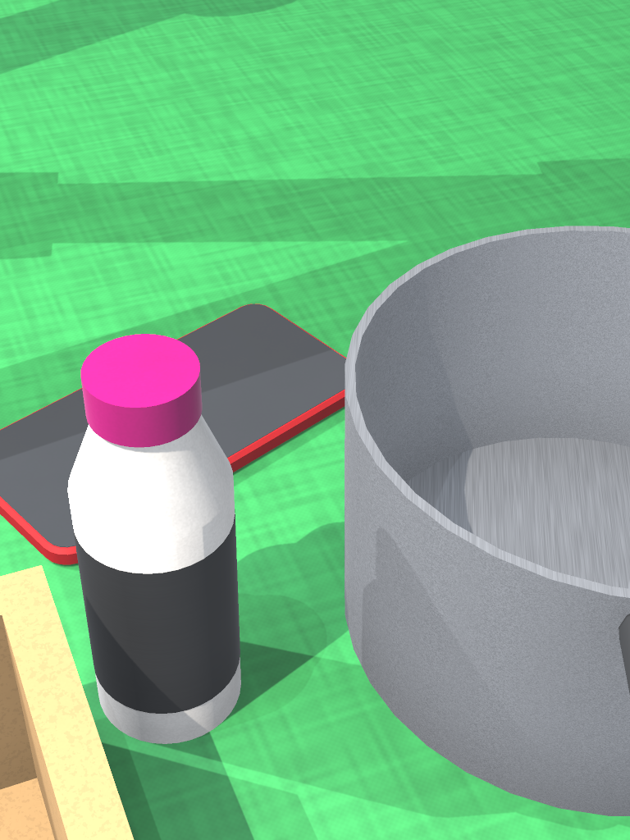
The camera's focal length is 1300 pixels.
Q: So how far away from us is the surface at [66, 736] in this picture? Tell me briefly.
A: 306 mm or so.
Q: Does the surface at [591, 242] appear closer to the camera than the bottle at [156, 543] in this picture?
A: No
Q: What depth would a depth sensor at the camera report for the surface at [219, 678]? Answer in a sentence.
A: It's 386 mm away.
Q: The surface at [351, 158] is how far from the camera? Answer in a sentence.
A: The surface at [351, 158] sits about 666 mm away.
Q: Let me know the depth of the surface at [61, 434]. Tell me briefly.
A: Estimated at 489 mm.
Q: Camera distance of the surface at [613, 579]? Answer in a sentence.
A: It's 442 mm away.
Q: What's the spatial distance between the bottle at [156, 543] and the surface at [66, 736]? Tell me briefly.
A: Around 56 mm.
